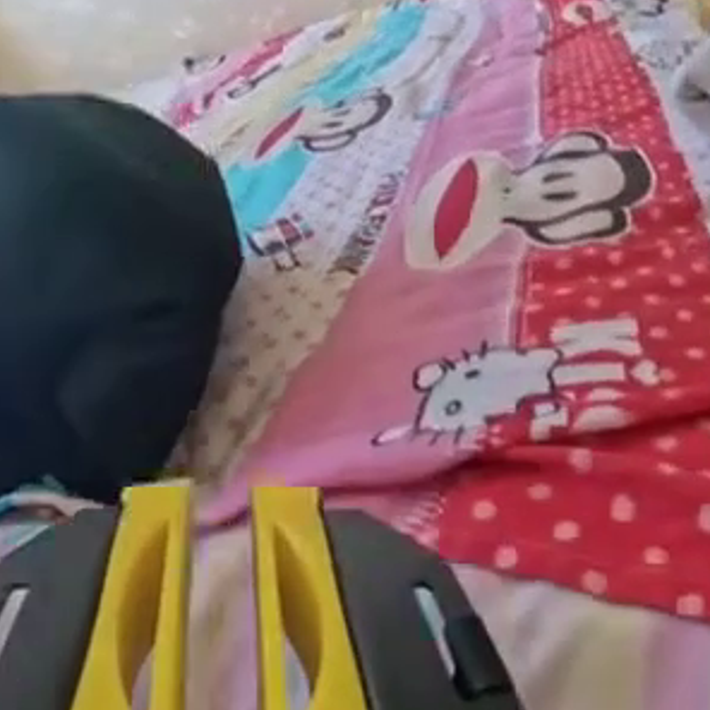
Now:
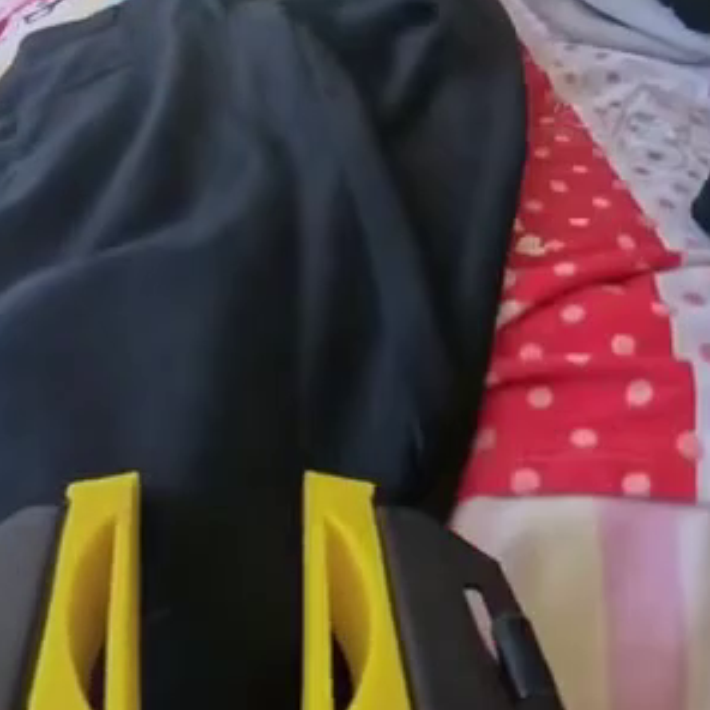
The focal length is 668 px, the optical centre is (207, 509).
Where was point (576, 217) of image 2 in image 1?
[694, 347]
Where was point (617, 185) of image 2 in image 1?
out of view
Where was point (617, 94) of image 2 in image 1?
out of view
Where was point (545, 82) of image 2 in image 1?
[695, 202]
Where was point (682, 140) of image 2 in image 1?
out of view
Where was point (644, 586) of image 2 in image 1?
[676, 701]
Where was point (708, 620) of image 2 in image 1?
out of view
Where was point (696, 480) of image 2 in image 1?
out of view
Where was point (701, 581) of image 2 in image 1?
out of view
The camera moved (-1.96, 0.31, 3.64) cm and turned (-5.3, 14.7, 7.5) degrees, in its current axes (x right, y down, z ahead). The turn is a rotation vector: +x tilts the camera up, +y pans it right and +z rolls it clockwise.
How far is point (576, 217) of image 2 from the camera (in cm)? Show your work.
Match in image 1: (694, 347)
Lens distortion: too large to triangulate
Depth by eye ≈ 22.3 cm
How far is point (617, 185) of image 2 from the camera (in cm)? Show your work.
Match in image 1: out of view, so can't triangulate
Depth by eye ≈ 23.4 cm
